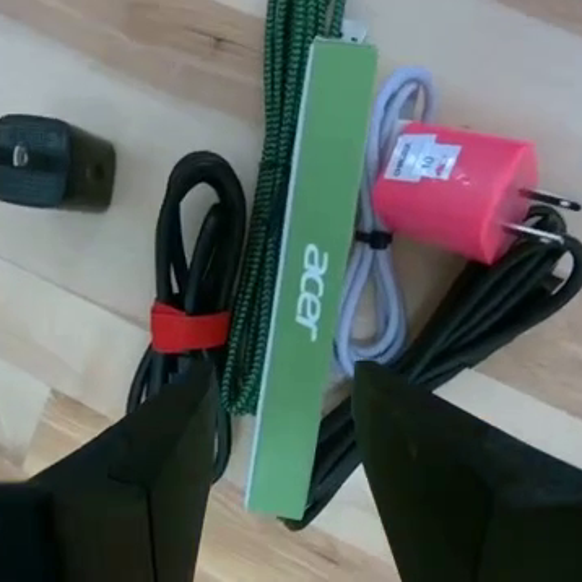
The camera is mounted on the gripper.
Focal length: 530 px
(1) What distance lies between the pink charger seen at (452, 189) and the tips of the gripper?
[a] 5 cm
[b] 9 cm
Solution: [b]
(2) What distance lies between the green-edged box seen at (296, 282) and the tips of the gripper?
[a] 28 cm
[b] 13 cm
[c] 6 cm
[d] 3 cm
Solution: [d]
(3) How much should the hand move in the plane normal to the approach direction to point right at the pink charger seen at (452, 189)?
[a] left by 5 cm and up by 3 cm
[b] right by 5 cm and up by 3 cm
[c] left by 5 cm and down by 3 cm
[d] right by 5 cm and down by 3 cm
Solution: [b]
